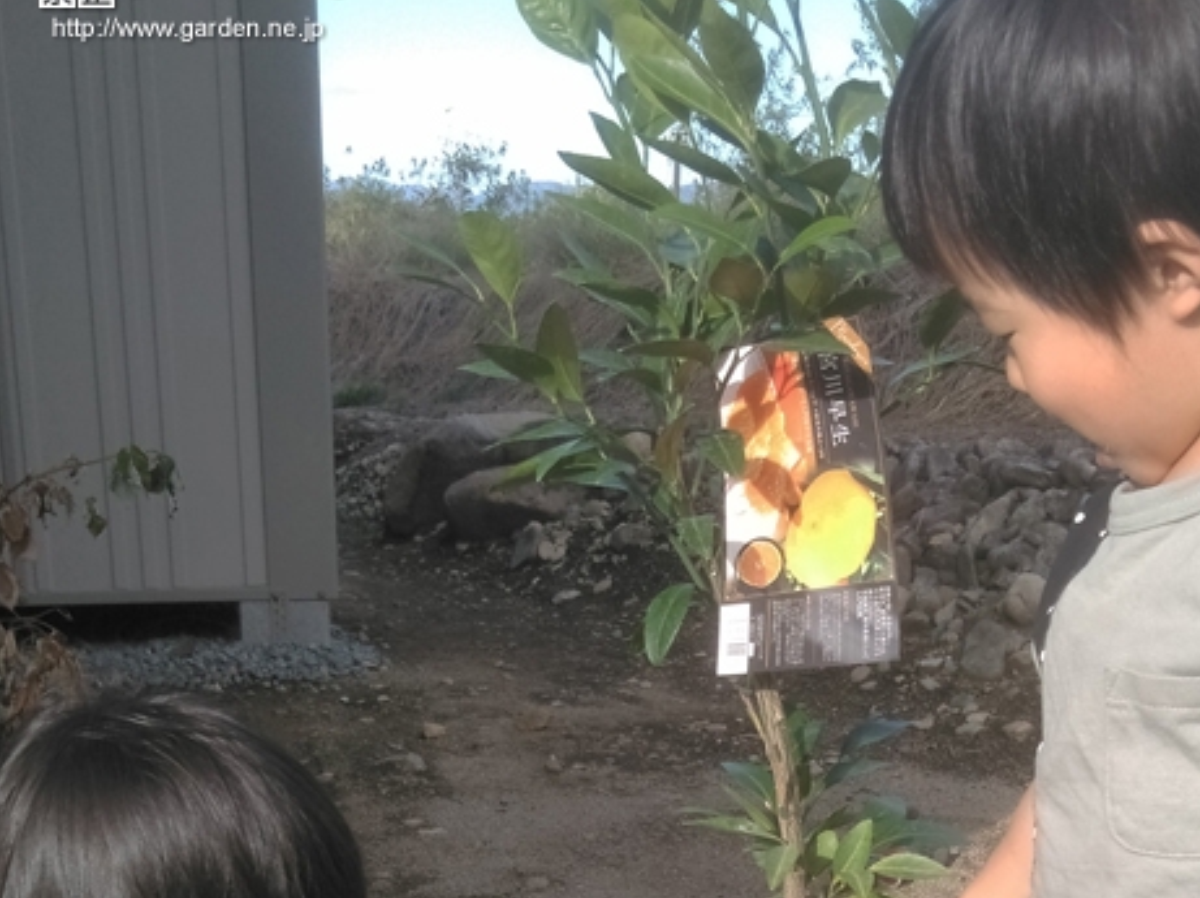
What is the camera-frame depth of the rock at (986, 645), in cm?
487.9
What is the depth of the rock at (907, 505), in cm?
614.8
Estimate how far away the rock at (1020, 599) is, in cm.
503.1
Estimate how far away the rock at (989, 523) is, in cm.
578.1
